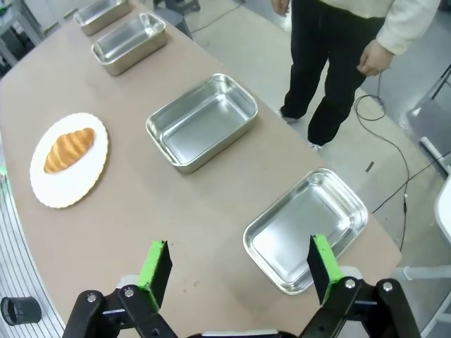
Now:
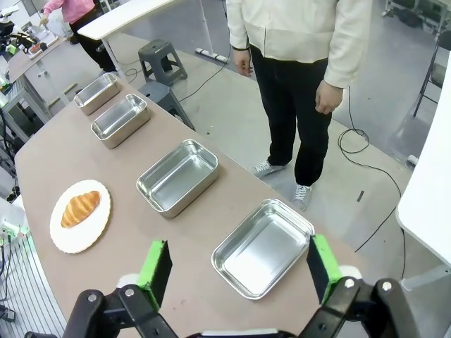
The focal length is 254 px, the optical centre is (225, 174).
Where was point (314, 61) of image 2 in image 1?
[370, 17]
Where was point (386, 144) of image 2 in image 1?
[402, 119]
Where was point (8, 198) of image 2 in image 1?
out of view
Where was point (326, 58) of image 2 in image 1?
[383, 18]
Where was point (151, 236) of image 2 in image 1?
[158, 193]
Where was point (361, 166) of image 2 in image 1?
[374, 136]
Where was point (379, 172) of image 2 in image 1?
[391, 146]
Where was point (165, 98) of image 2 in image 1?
hidden
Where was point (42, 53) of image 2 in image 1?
out of view
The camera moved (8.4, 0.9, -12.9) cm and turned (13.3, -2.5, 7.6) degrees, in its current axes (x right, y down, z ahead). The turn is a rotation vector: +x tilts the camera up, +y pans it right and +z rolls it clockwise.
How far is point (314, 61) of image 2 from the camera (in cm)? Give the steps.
Match in image 1: (370, 17)
Lens distortion: too large to triangulate
Depth by eye ≈ 73.2 cm
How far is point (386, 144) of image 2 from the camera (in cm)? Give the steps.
Match in image 1: (402, 119)
Lens distortion: too large to triangulate
Depth by eye ≈ 158.9 cm
